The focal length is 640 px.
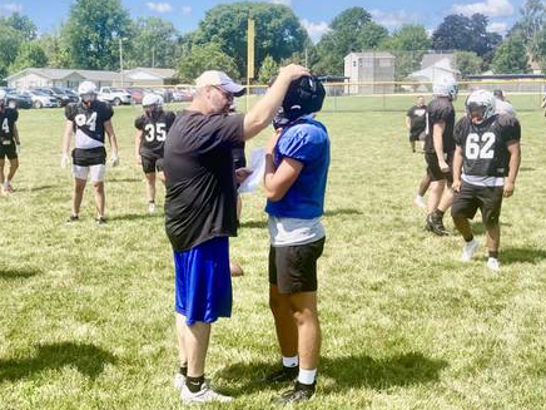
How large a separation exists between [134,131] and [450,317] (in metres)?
24.1

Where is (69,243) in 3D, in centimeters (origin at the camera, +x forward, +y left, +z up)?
(882, 286, -54)

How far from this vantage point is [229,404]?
4.39 metres

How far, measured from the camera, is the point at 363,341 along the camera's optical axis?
18.5 ft

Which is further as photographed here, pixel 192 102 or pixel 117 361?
pixel 117 361

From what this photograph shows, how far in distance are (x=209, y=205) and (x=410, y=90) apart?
212 feet

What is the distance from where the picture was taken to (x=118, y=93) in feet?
188

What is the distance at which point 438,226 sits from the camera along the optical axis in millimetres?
9635

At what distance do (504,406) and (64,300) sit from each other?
4.28m

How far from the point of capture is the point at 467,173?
309 inches

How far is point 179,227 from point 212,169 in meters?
0.42

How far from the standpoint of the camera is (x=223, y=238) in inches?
160

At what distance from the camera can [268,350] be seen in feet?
17.7

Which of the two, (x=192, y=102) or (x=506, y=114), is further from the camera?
(x=506, y=114)

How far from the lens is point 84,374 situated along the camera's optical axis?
4.82 meters

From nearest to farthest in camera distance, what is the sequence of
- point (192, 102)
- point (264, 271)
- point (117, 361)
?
point (192, 102) < point (117, 361) < point (264, 271)

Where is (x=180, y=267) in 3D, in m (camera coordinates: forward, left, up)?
(4.10, 0.60, -0.40)

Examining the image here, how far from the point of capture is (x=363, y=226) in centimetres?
1010

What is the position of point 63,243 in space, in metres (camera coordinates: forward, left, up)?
(8.83, 2.95, -0.55)

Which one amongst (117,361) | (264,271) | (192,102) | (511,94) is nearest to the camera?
(192,102)

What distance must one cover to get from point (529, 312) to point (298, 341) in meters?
2.92

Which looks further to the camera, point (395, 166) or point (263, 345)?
point (395, 166)

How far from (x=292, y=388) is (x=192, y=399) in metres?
0.73
